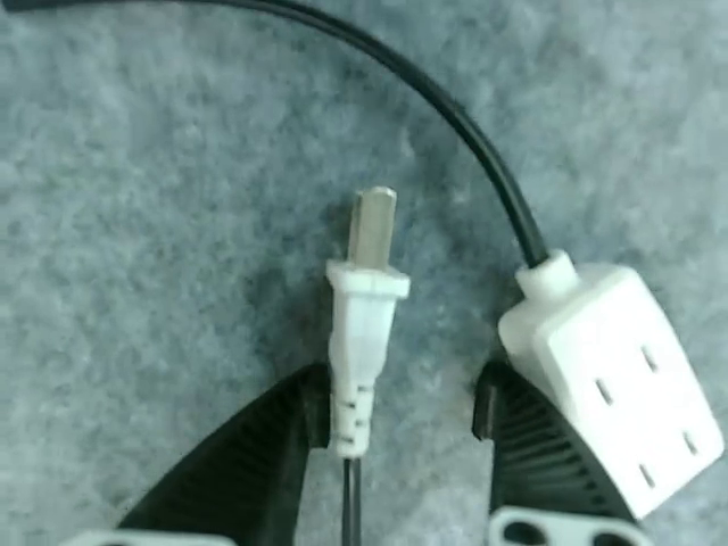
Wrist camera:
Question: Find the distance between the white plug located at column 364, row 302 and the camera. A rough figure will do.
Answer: The distance between the lens and the white plug located at column 364, row 302 is 0.10 m.

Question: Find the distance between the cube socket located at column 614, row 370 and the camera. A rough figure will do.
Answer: The distance between the lens and the cube socket located at column 614, row 370 is 0.10 m.

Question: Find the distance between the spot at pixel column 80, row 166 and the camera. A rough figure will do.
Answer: The distance between the lens and the spot at pixel column 80, row 166 is 0.10 m.

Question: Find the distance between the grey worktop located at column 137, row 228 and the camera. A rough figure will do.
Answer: The distance between the lens and the grey worktop located at column 137, row 228 is 0.11 m.

